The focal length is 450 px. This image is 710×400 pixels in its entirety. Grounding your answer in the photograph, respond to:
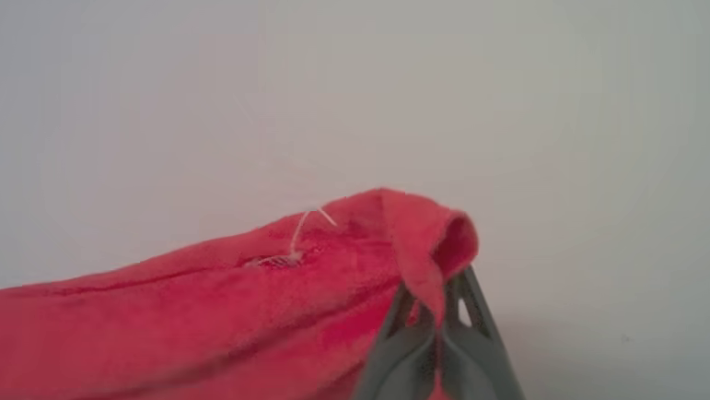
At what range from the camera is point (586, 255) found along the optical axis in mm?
352

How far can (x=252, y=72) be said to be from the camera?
29.7cm

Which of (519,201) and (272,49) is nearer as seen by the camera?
(272,49)

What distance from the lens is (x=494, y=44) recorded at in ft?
0.894

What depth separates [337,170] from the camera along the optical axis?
1.213 feet

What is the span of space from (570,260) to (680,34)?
18.8 cm

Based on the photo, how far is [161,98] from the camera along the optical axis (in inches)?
12.74

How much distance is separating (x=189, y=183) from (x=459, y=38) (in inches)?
10.06

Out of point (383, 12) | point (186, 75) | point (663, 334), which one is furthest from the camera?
point (663, 334)

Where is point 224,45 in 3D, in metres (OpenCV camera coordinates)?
(-0.074, -0.089, 0.275)

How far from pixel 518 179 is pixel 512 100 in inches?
2.51

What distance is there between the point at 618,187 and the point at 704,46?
4.37 inches

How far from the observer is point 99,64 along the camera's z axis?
0.305m

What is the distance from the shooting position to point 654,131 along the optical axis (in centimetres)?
29.2

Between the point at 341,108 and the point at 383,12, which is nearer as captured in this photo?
the point at 383,12

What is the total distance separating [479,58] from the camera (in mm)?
281

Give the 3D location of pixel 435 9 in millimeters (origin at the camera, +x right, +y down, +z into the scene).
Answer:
(43, -103, 242)
